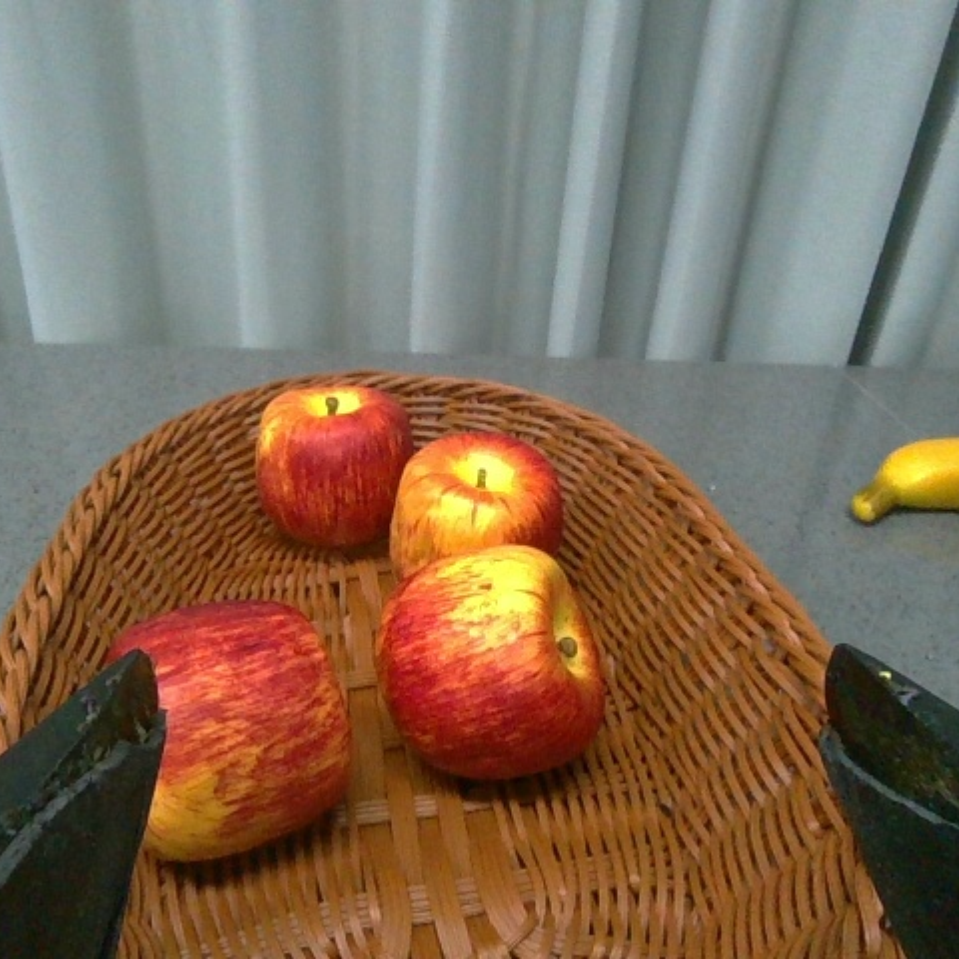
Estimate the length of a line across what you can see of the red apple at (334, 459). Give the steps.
Physical span ≈ 6.8 cm
Endpoints: (334, 388), (334, 546)
Apparent span = 546 - 388 = 158 px
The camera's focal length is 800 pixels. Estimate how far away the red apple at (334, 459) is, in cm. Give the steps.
Depth = focal length * physical span / apparent span = 800 * 6.8 / 158 = 34.4 cm
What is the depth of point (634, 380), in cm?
59.2
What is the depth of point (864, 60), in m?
0.524
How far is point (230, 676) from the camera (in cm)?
20.7
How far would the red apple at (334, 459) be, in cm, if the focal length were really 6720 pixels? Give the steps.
Depth = focal length * physical span / apparent span = 6720 * 6.8 / 158 = 289.2 cm
